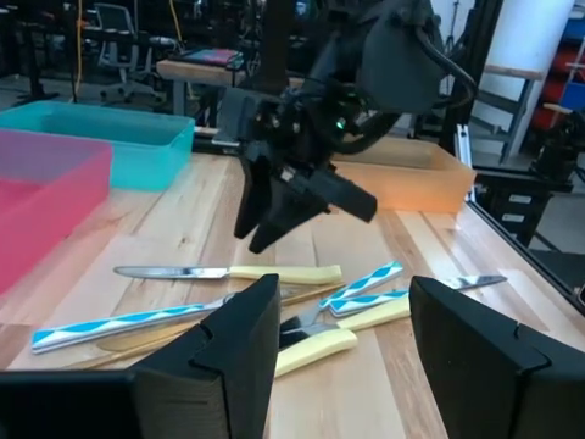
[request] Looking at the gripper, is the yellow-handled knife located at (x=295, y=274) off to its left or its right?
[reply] left
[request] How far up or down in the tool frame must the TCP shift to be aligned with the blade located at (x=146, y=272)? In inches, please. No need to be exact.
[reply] down 4 in
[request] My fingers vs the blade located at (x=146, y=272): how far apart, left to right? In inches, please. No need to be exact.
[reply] left 6 in
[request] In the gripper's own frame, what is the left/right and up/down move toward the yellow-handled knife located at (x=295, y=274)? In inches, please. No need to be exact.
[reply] left 1 in, down 5 in
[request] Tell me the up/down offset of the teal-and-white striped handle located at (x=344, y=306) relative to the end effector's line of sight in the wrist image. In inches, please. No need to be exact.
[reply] down 5 in
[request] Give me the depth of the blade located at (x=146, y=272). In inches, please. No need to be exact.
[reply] 14 in
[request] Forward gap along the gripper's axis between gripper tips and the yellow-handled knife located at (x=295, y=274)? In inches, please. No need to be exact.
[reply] 10 in
